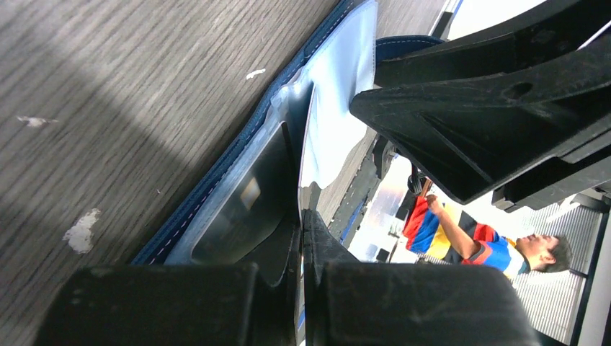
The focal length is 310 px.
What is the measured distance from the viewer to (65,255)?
67 millimetres

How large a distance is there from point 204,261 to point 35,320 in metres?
0.045

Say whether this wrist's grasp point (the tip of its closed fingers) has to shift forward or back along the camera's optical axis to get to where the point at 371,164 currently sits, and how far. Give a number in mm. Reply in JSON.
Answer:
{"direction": "forward", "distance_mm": 156}

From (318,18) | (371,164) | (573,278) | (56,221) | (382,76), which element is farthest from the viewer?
(573,278)

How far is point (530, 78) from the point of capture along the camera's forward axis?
11.3 centimetres

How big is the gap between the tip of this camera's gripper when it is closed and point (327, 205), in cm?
8.4

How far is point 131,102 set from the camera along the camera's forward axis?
6.8 centimetres

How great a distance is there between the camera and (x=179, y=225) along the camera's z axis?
0.091 m

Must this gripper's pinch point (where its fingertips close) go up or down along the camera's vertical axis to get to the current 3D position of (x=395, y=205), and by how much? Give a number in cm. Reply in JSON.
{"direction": "down", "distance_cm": 5.2}

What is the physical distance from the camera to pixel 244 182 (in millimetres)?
109

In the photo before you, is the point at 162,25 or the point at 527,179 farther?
the point at 527,179

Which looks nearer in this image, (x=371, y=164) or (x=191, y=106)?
(x=191, y=106)

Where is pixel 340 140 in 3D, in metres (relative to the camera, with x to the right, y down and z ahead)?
(0.020, -0.019, 0.179)

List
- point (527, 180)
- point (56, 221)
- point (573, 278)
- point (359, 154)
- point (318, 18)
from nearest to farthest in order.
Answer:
point (56, 221) < point (318, 18) < point (527, 180) < point (359, 154) < point (573, 278)

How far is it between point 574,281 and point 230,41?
4179 millimetres

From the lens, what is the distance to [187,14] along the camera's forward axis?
72mm

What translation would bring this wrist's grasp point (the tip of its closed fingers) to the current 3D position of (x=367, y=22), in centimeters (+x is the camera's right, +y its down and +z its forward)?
(3.3, -9.2, 0.2)

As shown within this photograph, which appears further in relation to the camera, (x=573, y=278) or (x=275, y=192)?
(x=573, y=278)

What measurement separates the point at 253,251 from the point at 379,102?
0.101m

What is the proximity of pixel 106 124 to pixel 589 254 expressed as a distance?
4339 mm

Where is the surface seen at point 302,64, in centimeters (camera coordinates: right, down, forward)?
(-0.1, -4.2, 12.1)

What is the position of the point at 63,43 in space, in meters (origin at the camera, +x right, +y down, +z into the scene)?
(-0.042, -0.022, 0.053)

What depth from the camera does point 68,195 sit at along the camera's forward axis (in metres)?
0.063

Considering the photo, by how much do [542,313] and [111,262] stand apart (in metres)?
4.023

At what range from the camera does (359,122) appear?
0.192m

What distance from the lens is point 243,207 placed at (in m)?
0.115
